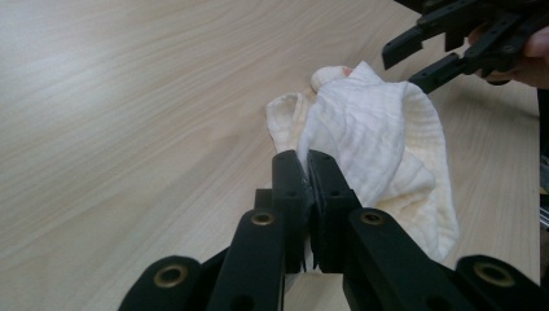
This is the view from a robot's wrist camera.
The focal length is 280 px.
The distance between the lens and the white cloth seen at (381,148) is 15.5cm.
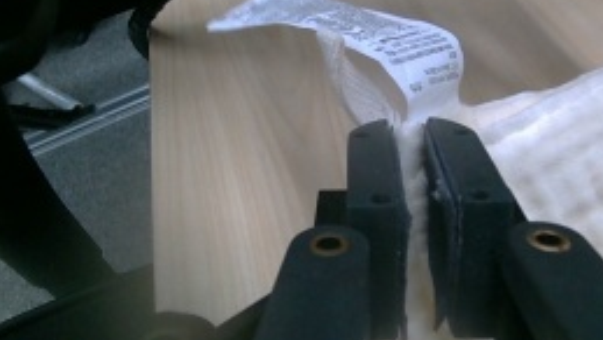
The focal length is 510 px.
The distance between the lens and the surface at (75,12) is 162.1cm.
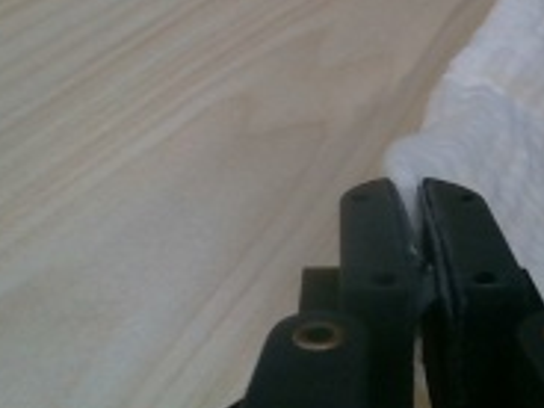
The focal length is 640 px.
The distance between the lens and the surface at (515,178) is 18.0cm.
